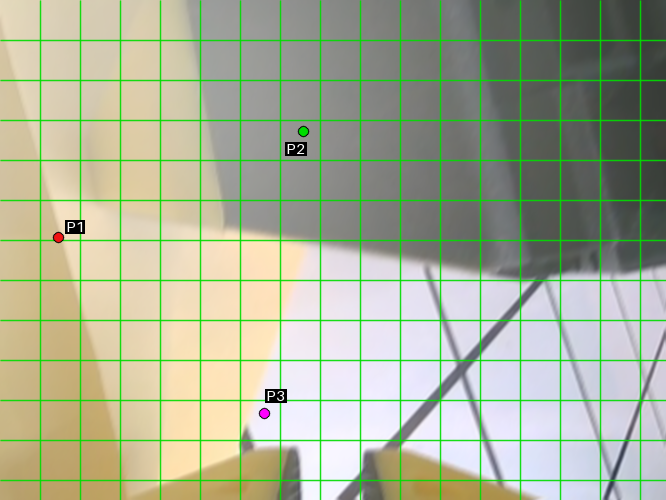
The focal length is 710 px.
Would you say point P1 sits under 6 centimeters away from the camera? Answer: no
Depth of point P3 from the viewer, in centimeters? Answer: 15.9
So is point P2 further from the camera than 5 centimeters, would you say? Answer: yes
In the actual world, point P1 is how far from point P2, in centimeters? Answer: 6.3
